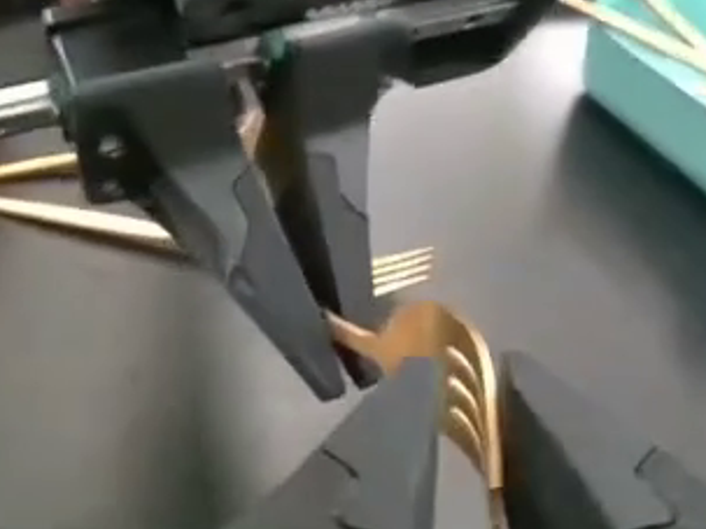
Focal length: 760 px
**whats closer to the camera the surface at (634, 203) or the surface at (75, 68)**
the surface at (75, 68)

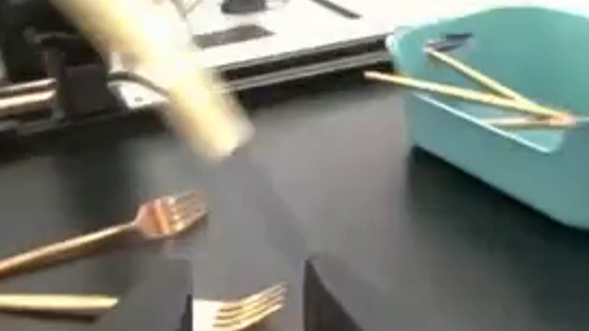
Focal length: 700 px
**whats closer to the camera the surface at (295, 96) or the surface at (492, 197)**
the surface at (492, 197)

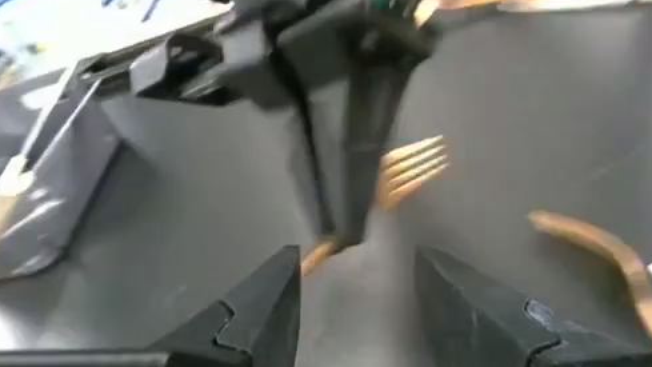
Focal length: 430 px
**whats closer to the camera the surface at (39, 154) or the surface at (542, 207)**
the surface at (542, 207)

